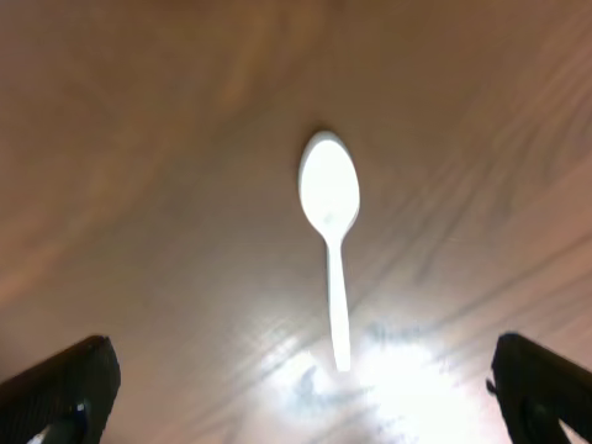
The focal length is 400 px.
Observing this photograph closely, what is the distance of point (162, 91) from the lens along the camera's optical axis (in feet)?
0.855

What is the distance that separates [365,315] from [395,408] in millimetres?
82

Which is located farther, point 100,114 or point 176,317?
point 176,317

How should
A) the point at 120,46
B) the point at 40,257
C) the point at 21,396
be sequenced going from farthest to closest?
the point at 40,257, the point at 120,46, the point at 21,396

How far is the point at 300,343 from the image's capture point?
0.297 m

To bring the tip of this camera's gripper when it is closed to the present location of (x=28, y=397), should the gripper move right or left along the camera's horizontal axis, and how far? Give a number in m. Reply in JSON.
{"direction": "left", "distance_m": 0.045}

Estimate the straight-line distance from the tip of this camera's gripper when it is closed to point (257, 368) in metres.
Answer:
0.221

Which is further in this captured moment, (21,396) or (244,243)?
(244,243)

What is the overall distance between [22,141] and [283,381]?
249 millimetres

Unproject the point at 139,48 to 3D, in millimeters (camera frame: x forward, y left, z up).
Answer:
(255, 100, 111)

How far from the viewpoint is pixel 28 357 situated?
297 mm

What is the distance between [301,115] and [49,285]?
0.216m

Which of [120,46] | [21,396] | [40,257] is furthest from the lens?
[40,257]

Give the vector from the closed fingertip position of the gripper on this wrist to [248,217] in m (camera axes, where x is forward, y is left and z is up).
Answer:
(0.183, 0.033, 0.037)

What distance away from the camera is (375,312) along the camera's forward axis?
0.958 ft

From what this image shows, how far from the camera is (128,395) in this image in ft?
0.998

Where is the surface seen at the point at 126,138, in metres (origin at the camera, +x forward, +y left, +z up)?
(0.266, 0.113, 0.056)

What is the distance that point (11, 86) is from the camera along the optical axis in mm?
259

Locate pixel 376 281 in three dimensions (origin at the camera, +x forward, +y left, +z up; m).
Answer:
(0.287, -0.058, -0.043)

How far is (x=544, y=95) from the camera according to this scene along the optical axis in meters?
0.262

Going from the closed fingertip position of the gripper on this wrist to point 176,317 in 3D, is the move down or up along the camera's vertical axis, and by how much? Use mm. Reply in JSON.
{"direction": "down", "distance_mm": 35}

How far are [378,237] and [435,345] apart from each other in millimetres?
96

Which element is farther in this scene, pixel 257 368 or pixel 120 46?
pixel 257 368

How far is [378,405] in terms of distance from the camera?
307 millimetres

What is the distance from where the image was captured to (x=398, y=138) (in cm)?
26.7

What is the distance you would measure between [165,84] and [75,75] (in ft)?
0.192

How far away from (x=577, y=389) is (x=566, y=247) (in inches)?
10.25
